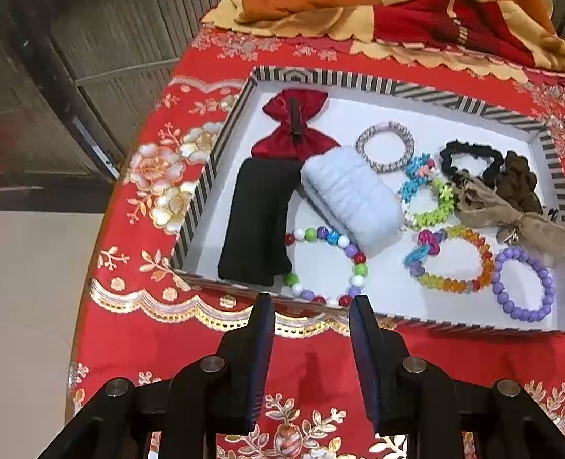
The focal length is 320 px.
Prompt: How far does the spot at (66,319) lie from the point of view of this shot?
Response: 1094 mm

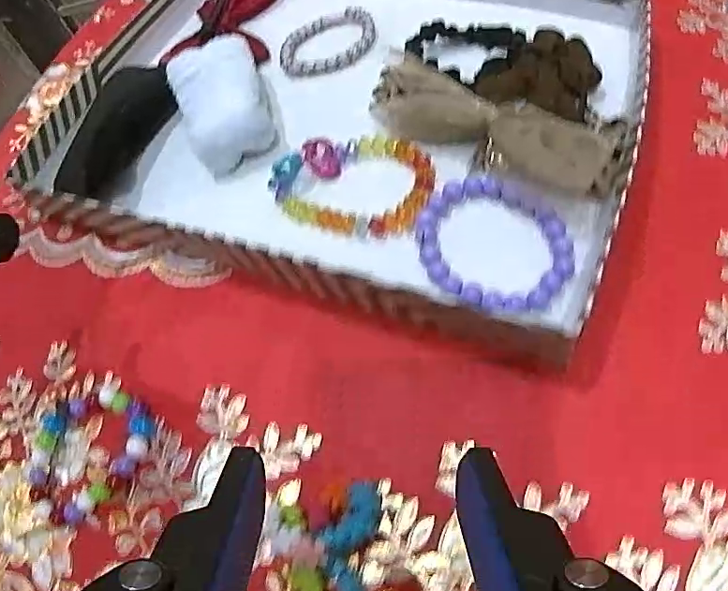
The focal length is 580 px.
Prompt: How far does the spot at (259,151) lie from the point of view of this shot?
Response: 291 mm

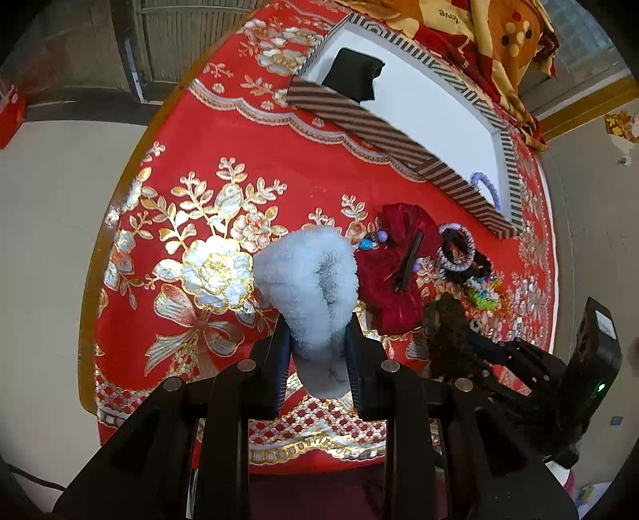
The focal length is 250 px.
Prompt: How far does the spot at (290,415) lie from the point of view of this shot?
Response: 162 mm

